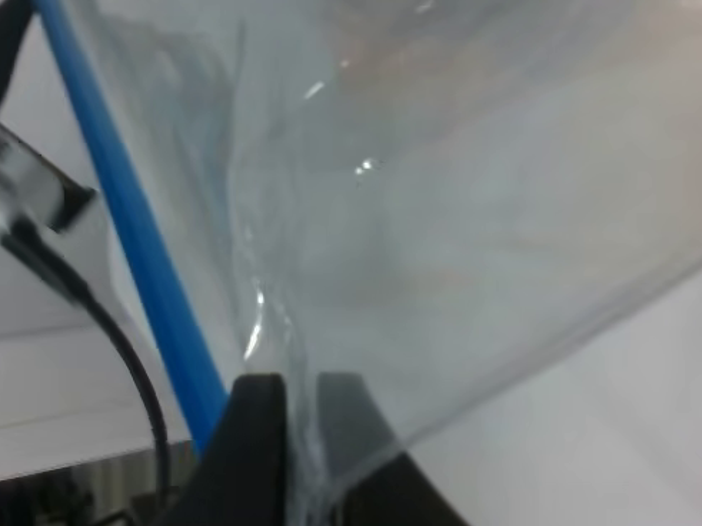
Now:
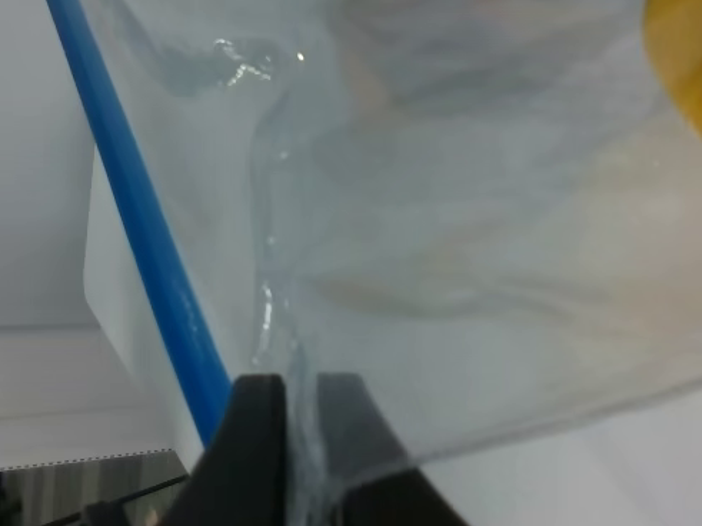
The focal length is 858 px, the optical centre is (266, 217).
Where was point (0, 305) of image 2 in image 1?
[39, 307]
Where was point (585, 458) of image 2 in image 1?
[611, 417]
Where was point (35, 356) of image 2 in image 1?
[80, 354]
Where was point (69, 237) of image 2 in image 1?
[98, 234]
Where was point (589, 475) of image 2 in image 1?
[617, 434]
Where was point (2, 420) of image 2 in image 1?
[56, 419]
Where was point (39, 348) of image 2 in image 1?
[83, 345]
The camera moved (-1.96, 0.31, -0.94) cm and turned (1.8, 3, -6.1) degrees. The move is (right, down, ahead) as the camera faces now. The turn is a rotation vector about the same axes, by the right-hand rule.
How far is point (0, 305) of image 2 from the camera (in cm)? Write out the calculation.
Match in image 1: (39, 307)
Lens distortion: small
Corrected for the turn = (39, 307) rotated by (-1.8, -3, 6.1) degrees = (-21, 308)
Parallax in x = -21 - 0 = -21 px
Pixels from centre = -21 - 266 = -287 px
Depth = (focal length * move right - pixels from centre * move ahead) / parallax = (858 * (-1.96) - (-287) * (-0.94)) / (-21) = (-1681.68 - 269.78) / (-21) = -1951.46 / (-21) = 92.9 cm
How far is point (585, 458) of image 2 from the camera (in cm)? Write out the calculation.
Match in image 1: (611, 417)
Lens distortion: small
Corrected for the turn = (611, 417) rotated by (-1.8, -3, 6.1) degrees = (538, 474)
Parallax in x = 538 - 585 = -47 px
Pixels from centre = 538 - 266 = 272 px
Depth = (focal length * move right - pixels from centre * move ahead) / parallax = (858 * (-1.96) - 272 * (-0.94)) / (-47) = (-1681.68 - (-255.68)) / (-47) = -1426 / (-47) = 30.3 cm
